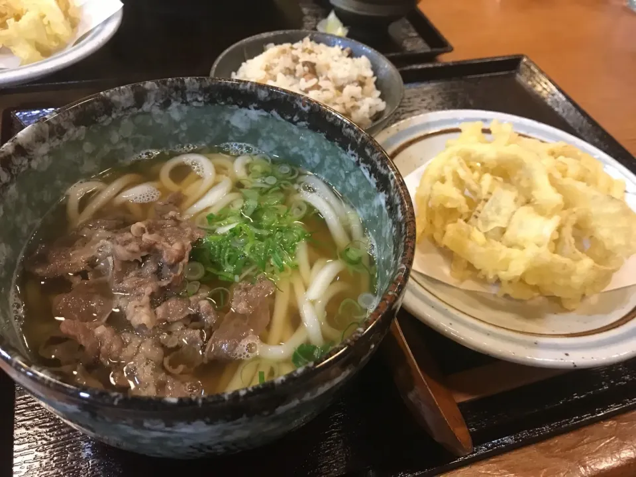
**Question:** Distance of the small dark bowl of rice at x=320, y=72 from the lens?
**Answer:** 18.6 inches

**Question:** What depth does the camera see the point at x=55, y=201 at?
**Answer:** 12.7 inches

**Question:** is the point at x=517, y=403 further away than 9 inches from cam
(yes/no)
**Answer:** yes

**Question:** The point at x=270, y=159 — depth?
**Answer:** 14.0 inches

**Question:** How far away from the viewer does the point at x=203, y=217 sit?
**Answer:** 13.7 inches

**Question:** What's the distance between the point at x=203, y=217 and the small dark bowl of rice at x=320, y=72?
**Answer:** 6.6 inches

